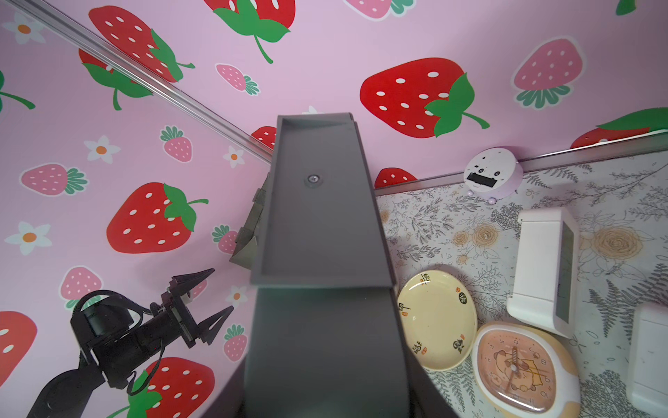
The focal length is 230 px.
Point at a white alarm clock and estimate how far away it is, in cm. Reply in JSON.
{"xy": [541, 301], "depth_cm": 26.6}
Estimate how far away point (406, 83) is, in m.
0.386
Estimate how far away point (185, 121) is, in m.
0.658
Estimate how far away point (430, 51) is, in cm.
32.7
